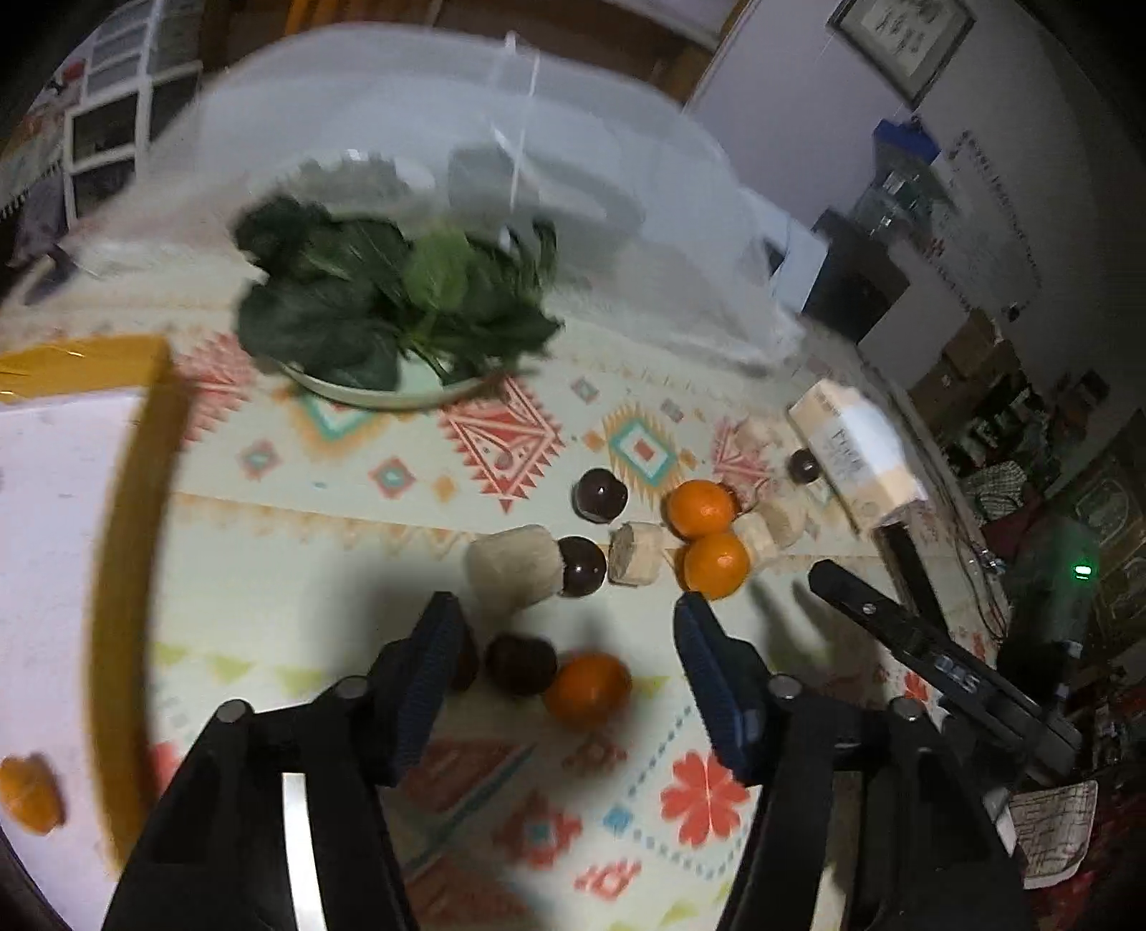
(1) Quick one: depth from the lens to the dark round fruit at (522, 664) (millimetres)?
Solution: In camera coordinates, the dark round fruit at (522, 664) has a depth of 153 millimetres.
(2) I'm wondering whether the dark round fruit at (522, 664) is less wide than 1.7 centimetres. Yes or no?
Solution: no
